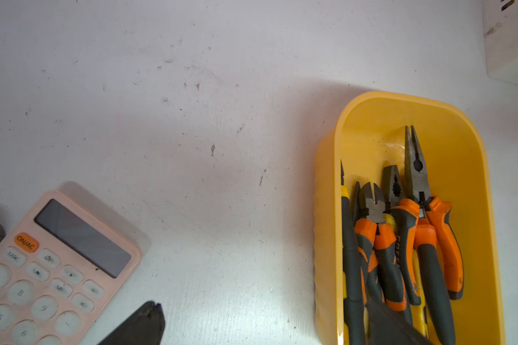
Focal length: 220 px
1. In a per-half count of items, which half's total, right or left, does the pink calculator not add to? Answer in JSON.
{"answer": "right"}
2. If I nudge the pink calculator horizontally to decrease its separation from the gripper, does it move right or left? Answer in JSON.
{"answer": "right"}
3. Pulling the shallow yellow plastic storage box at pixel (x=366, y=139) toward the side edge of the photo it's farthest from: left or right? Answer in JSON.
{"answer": "left"}
